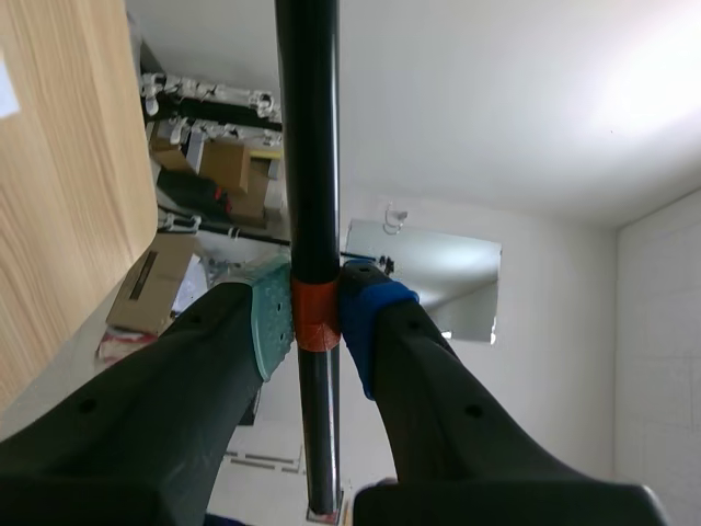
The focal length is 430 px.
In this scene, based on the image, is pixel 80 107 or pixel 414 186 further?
pixel 414 186

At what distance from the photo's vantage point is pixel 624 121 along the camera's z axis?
5.483ft

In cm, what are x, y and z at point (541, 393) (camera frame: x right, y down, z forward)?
(98.7, 71.4, 227.9)

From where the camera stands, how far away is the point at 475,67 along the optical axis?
1554 millimetres

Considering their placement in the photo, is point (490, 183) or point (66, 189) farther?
point (490, 183)

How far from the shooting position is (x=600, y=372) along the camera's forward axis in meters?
2.303

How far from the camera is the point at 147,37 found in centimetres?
160.1

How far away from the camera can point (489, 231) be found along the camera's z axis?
97.63 inches

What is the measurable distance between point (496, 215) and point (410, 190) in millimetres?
529

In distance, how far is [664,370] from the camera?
2.022 metres

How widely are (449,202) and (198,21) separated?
1.587 meters

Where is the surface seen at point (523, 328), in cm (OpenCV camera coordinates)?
(91.3, 37.3, 235.7)

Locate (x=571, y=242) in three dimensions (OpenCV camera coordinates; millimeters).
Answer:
(1238, -104, 2468)

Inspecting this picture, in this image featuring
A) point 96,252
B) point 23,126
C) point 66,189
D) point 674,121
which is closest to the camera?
point 23,126

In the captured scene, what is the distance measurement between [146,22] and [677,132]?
6.802 feet

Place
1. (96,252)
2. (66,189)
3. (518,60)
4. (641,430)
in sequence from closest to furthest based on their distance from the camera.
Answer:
(66,189) → (96,252) → (518,60) → (641,430)

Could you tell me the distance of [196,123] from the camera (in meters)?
1.822

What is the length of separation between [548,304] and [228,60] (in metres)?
2.010

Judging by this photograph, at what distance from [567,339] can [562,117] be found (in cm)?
123.3

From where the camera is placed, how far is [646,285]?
87.13 inches

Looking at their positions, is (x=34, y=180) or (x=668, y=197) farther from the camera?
(x=668, y=197)

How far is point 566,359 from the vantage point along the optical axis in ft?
7.605

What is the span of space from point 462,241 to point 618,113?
103.3 centimetres
